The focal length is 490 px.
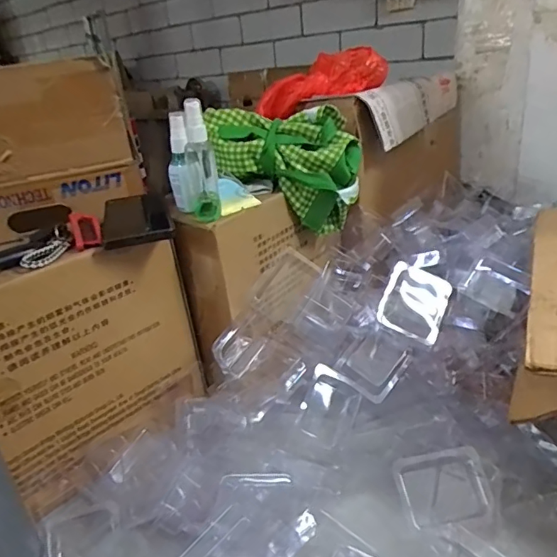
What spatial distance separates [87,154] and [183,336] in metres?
0.33

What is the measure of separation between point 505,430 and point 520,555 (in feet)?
0.54

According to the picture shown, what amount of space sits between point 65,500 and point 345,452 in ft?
1.08

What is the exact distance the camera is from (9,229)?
0.75 m

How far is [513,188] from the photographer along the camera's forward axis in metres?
0.94

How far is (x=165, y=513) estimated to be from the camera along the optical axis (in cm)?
52.1

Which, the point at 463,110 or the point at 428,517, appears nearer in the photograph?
the point at 428,517

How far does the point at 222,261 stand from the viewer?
59.8 centimetres

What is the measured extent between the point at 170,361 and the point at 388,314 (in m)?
0.29

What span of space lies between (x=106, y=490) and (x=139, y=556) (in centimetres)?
9.2

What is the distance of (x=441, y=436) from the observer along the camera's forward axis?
60.9cm

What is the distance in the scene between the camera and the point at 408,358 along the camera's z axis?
646 mm

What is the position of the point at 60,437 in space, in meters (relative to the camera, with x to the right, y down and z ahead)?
(-0.250, 0.183, 0.566)

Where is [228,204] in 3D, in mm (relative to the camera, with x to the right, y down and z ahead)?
(-65, -96, 639)

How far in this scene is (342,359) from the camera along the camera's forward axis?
652 millimetres

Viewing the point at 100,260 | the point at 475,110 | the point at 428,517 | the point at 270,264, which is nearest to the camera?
the point at 428,517

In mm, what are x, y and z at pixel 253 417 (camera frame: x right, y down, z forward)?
(-30, 169, 598)

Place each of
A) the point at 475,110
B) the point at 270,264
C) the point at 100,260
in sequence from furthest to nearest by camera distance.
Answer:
the point at 475,110
the point at 270,264
the point at 100,260

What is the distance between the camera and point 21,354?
1.674ft

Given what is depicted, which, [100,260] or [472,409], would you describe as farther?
[472,409]

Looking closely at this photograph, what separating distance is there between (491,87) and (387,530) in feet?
2.62

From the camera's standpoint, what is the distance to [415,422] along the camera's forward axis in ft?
2.07
